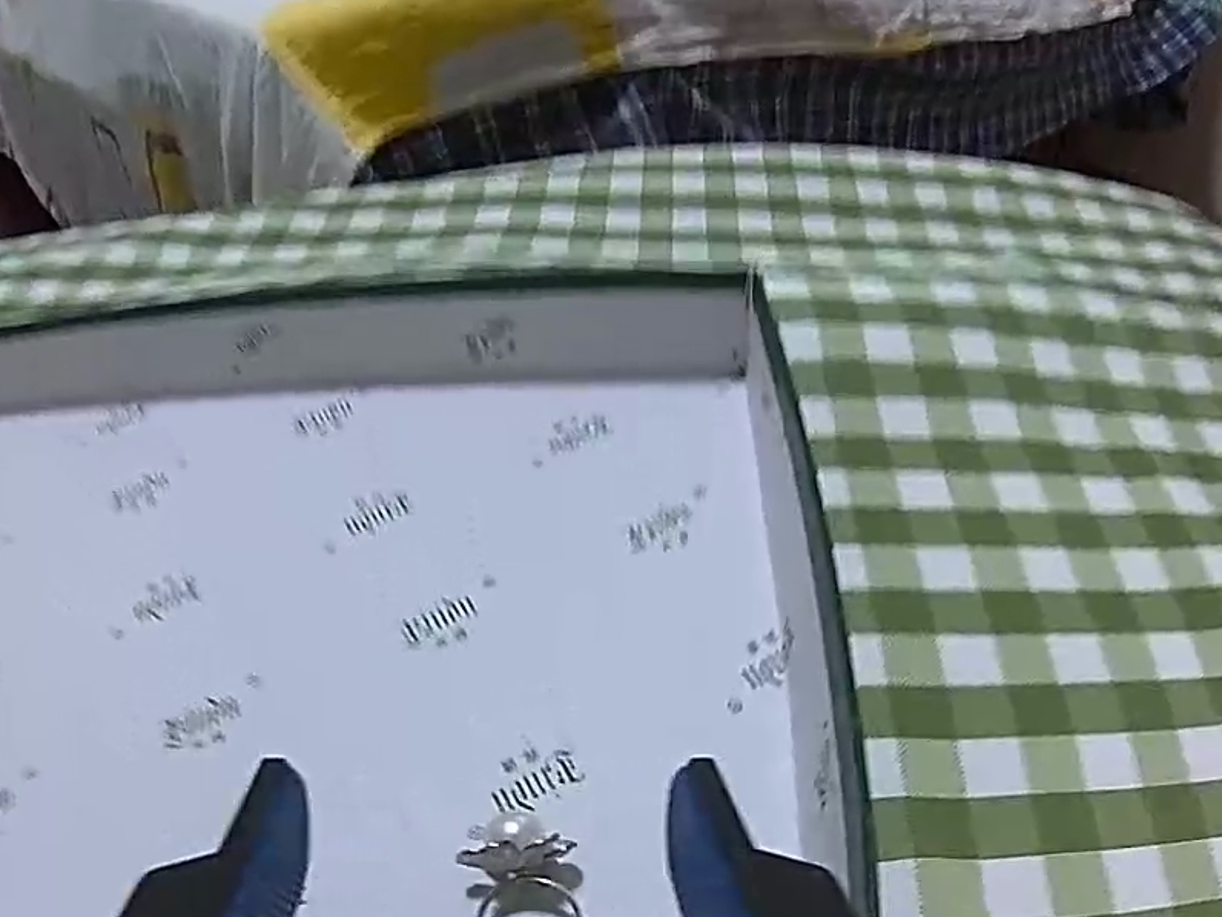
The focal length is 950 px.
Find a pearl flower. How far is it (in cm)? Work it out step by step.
Location: (527, 900)
Edges: (474, 911), (579, 889)
Size in the image = sqrt((579 - 474)^2 + (911 - 889)^2) = 107 px
Physical size: about 2.0 cm
Depth = focal length * physical size / size in the image = 950 * 2.0 / 107 = 17.8 cm
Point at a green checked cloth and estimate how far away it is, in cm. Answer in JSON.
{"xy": [1184, 636], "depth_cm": 18.7}
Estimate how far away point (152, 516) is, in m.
0.26
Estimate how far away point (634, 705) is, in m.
0.20
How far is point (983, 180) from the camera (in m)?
0.39
